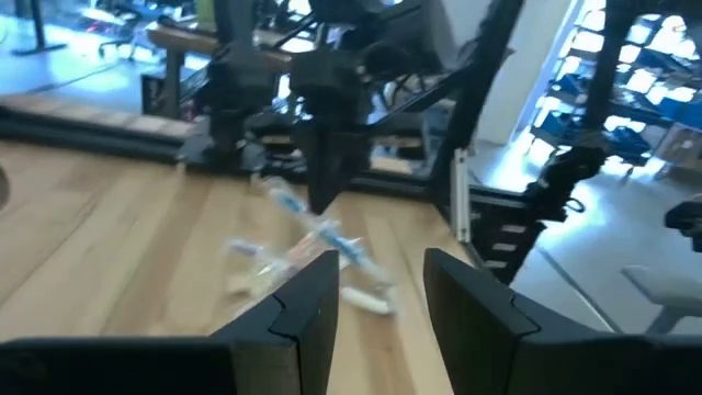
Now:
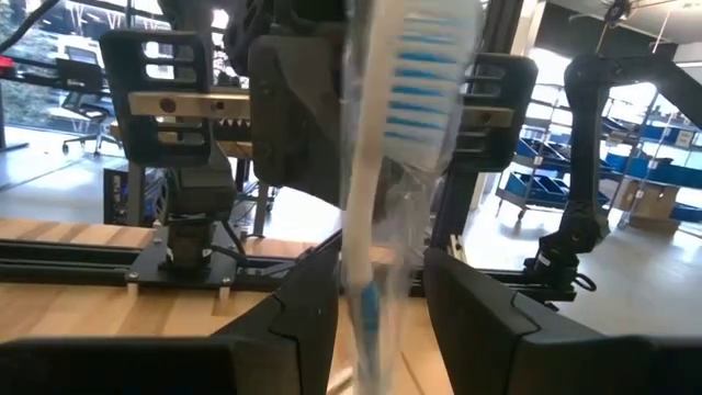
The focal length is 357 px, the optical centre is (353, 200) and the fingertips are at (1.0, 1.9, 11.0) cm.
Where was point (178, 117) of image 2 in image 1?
[231, 16]
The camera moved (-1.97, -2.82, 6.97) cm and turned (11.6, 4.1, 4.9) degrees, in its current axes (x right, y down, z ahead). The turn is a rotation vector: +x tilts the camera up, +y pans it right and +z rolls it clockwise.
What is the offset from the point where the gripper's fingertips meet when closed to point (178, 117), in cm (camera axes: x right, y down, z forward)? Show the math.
In image 1: (231, 16)
Lens distortion: small
With the camera's turn undone = (231, 16) rotated by (-11.6, -4.1, -4.9) degrees = (200, 107)
Disparity in x = 200 - 178 = 22 px
Pixels from centre = 200 - 353 = -153 px
Depth = (focal length * move right - pixels from centre * move ahead) / disparity = (357 * (-1.97) - (-153) * 6.97) / 22 = (-703.29 - (-1066.41)) / 22 = 363.12 / 22 = 16.5 cm
Right of the camera = (x - centre x) * depth / focal length = (178 - 353) * 16.5 / 357 = -8.1 cm
Down from the camera = (y - centre y) * depth / focal length = (117 - 200) * 16.5 / 357 = -3.8 cm
From the fingertips = (right, down, depth) - fingertips = (-8.1, -3.8, 16.5) - (1.0, 1.9, 11.0) = (-9.1, -5.7, 5.5) cm
Would the fingertips close on that exact spot? no
